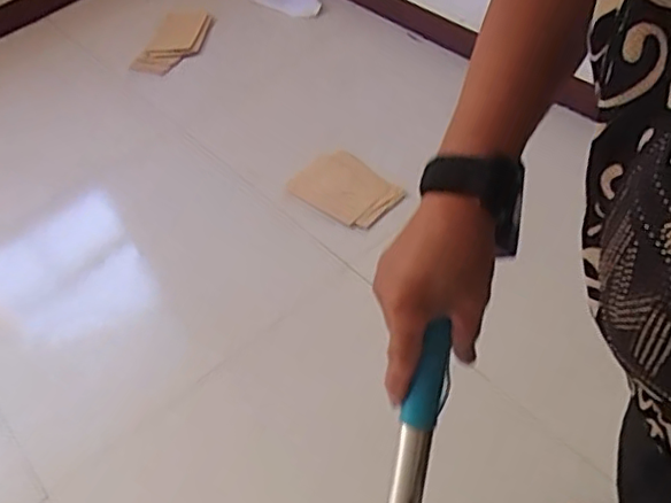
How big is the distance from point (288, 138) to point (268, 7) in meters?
0.53

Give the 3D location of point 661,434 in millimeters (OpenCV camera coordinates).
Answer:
(213, 120, 434)

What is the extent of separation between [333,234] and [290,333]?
310mm

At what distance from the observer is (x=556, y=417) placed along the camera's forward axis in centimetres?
124.5

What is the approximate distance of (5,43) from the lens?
94.49 inches

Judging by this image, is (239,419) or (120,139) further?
(120,139)

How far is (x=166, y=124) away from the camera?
2209 mm

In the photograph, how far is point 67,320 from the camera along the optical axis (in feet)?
5.81

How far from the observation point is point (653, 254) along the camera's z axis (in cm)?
23.9

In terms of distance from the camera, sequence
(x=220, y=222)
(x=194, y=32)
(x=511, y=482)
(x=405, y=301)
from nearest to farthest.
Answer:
(x=405, y=301) < (x=511, y=482) < (x=220, y=222) < (x=194, y=32)

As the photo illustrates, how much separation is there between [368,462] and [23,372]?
0.91m

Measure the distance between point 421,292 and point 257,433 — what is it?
100.4 centimetres

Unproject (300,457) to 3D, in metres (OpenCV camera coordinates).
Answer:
(-0.068, 0.401, 1.306)

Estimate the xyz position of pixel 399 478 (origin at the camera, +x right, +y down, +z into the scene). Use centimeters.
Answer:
(4.6, 16.2, 47.8)

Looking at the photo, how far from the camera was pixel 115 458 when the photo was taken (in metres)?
1.35

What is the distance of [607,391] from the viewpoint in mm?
1222

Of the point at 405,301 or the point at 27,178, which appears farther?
the point at 27,178

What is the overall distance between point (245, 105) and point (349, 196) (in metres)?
0.69

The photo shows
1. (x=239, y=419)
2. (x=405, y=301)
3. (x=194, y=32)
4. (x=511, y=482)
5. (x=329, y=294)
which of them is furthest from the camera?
(x=194, y=32)

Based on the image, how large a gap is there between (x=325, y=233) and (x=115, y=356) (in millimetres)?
615

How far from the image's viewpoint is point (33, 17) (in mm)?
2482

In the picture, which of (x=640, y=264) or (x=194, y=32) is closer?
(x=640, y=264)

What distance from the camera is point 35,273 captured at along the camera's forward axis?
185.3 centimetres
